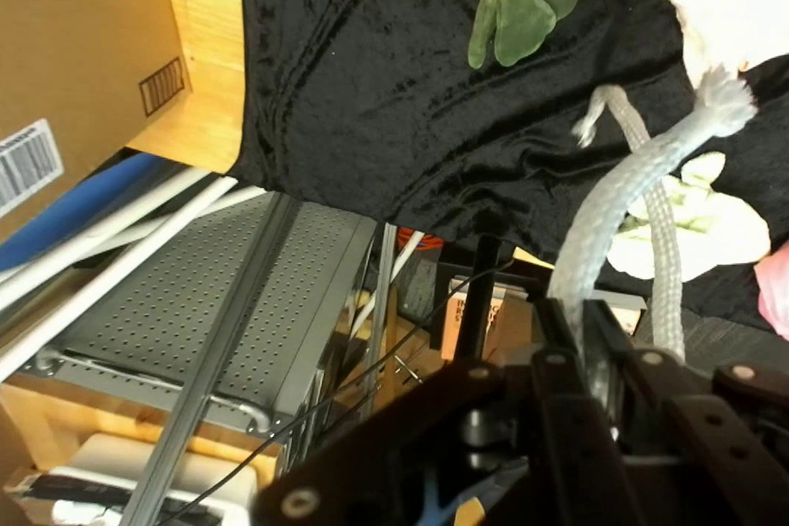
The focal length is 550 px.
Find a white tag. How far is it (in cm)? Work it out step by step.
Pixel: (27, 165)
Edges: (0, 142), (35, 192)
Size in the image = √((35 − 0)² + (192 − 142)²) = 61 px
True size ≈ 4.9 cm
Distance from the camera = focal length × true size / size in the image = 550 × 4.9 / 61 = 44.2 cm
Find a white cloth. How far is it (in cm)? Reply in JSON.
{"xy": [721, 228], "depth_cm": 57.8}
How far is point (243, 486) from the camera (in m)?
1.060
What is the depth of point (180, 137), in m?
0.684
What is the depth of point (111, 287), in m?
1.124
